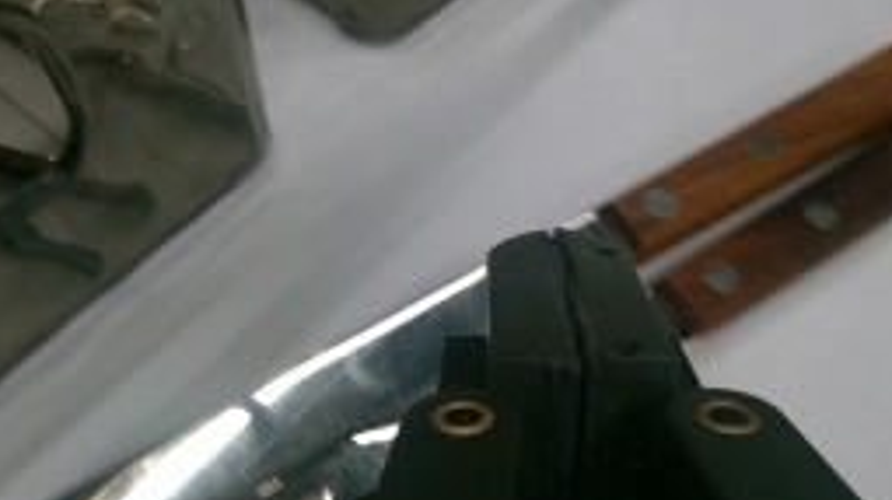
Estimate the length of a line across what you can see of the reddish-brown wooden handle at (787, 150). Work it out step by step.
Physical size ≈ 1.3 cm
Edges: (769, 117), (799, 172)
Size in the image = √((799 - 769)² + (172 - 117)²) = 63 px
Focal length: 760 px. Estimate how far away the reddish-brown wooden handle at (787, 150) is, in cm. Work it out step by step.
Distance from the camera = focal length × physical size / size in the image = 760 × 1.3 / 63 = 15.7 cm
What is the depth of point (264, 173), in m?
0.151
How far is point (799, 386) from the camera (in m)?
0.139
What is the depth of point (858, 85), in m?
0.164
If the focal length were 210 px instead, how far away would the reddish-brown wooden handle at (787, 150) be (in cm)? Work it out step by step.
Distance from the camera = focal length × physical size / size in the image = 210 × 1.3 / 63 = 4.3 cm
